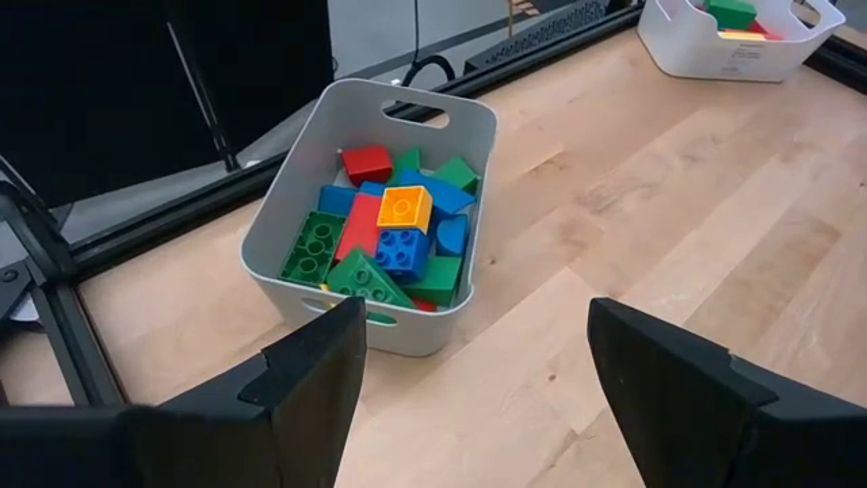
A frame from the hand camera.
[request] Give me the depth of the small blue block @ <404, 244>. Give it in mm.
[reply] 312 mm
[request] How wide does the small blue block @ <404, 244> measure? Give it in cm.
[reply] 3.7 cm
